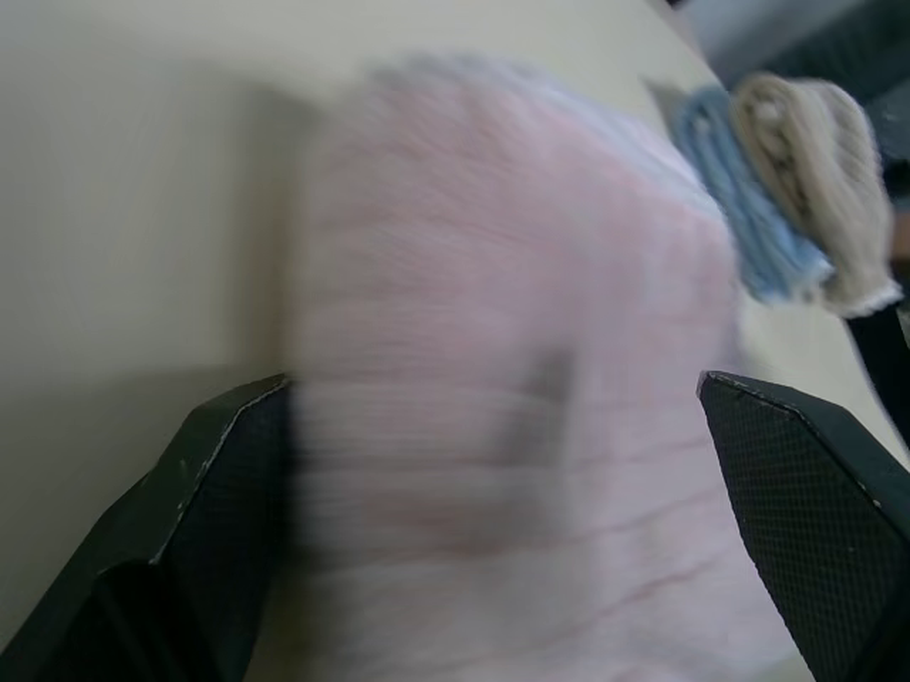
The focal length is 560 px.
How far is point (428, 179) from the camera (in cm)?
8.9
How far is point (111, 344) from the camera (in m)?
0.080
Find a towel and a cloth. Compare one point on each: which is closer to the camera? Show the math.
Towel: at (498, 418), depth ≈ 9.1 cm
Cloth: at (782, 266), depth ≈ 35.9 cm
Depths: 9.1 < 35.9
Answer: towel
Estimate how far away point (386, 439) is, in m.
0.080
